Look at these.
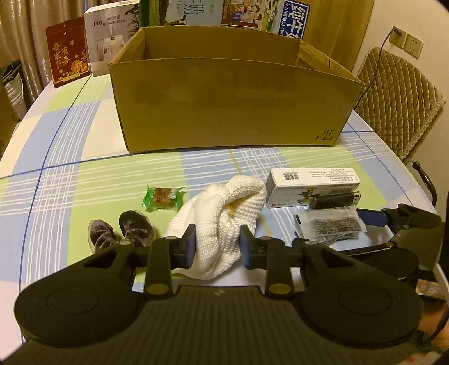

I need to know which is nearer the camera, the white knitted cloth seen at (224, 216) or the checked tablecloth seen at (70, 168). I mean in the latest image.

white knitted cloth

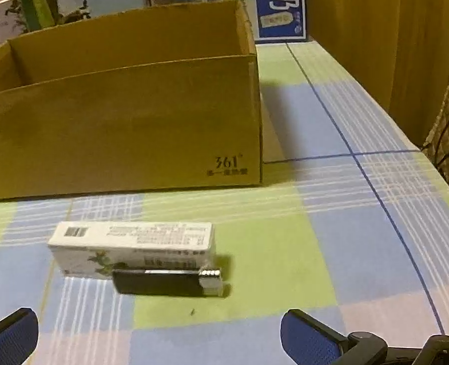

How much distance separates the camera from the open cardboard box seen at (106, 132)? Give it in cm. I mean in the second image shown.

30.9

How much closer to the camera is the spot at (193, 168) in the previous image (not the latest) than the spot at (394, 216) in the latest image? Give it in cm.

4.7

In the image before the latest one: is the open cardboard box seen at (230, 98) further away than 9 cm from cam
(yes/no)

Yes.

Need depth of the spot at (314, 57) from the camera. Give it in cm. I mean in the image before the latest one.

32.3

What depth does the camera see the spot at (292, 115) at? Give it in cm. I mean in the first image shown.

26.2

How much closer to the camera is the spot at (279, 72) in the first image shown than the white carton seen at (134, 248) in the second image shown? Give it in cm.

4.5

